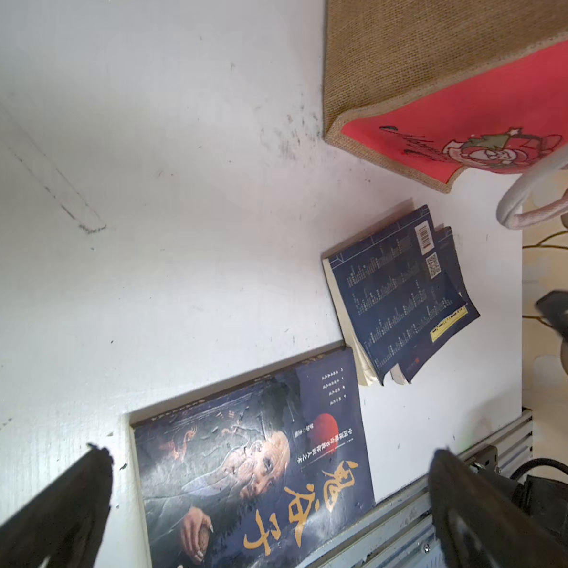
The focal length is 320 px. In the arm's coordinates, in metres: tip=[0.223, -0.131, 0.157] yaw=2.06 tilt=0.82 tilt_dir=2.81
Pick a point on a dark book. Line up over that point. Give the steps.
Dark book: pixel (249, 471)
Where the gripper would land: (135, 378)
Offset right in the image ≈ 0.081 m
Offset up in the image ≈ -0.075 m
Image right, in the arm's axes = (cos(yaw), sin(yaw)) = (cos(2.06), sin(2.06)) = (-0.470, 0.883)
Image up, in the arm's axes = (-sin(yaw), cos(yaw)) = (-0.883, -0.470)
Move = offset right * image right + offset up * image up = 0.081 * (-0.470, 0.883) + (-0.075) * (-0.883, -0.470) = (0.028, 0.107) m
Goal = tip + move = (0.223, -0.131) + (0.028, 0.107) = (0.251, -0.024) m
Length of the move = sqrt(0.028^2 + 0.107^2) = 0.111 m
Lined up before the move (within 0.02 m)? 0.111 >= 0.02, so no
